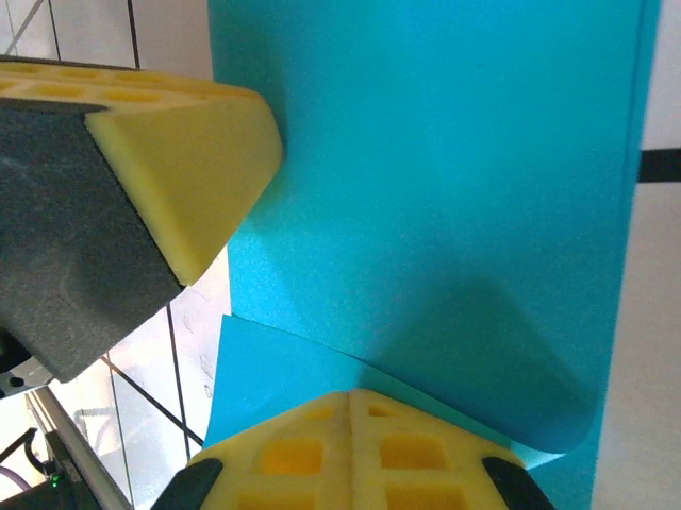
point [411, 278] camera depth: 80 mm.
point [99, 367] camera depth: 267 mm.
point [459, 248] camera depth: 72 mm.
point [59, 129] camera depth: 62 mm.
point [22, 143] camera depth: 61 mm.
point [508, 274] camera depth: 66 mm.
